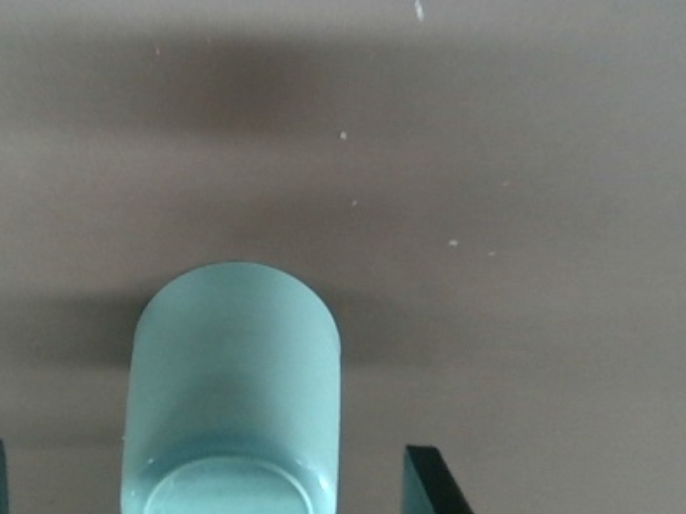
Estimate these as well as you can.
Project the fingertip-to-pale mint green cup vector onto the approach axis: how long is it? Give it in centimeters.
=> 2.2 centimetres
For the hand to aim right at the pale mint green cup, up or down according to its camera?
=> up
